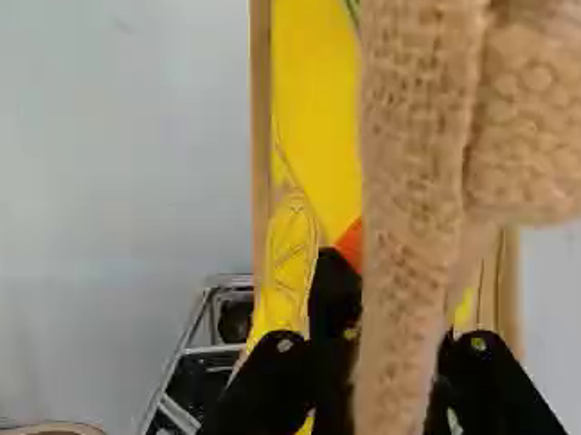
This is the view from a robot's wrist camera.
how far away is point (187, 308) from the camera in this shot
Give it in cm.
Approximately 112.7 cm.

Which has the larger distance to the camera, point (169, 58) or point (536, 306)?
Looks like point (536, 306).

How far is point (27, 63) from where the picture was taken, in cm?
About 95.7 cm from the camera.

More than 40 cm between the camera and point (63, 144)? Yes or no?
Yes.

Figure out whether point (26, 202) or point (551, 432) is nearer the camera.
That's point (551, 432).

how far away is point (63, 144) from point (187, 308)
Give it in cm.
I get 45.8 cm.

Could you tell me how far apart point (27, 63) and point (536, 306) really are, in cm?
Roughly 132.1 cm.

